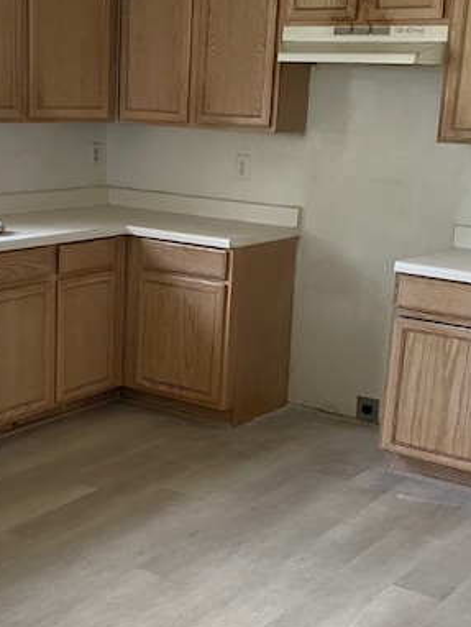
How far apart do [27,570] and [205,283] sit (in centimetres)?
174

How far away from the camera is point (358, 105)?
473 cm

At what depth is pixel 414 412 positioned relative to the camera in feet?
13.6

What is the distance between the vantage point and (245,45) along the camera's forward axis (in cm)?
466

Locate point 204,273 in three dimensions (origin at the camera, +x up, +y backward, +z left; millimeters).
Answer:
(176, -4581, 140)

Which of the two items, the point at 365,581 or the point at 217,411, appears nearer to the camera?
the point at 365,581

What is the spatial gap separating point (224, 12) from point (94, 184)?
121 centimetres

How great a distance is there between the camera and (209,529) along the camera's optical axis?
3.63 m

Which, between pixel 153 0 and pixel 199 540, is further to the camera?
pixel 153 0

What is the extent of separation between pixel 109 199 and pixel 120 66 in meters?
0.78

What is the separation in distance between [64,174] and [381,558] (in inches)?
106

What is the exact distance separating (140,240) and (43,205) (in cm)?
65

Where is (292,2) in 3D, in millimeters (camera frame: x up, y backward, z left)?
(1330, -4520, -242)

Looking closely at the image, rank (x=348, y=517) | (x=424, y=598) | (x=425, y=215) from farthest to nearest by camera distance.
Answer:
1. (x=425, y=215)
2. (x=348, y=517)
3. (x=424, y=598)

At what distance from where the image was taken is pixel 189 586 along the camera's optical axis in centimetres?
319

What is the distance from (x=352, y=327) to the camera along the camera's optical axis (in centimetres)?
489

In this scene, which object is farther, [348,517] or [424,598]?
[348,517]

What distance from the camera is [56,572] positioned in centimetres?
323

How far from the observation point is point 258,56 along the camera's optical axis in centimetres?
463

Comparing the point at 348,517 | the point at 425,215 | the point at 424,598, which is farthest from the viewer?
the point at 425,215

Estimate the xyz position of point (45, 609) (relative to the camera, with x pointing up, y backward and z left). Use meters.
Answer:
(-0.88, -2.99, 0.56)

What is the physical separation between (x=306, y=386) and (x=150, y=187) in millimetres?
1320

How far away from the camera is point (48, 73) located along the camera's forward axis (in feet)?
15.2
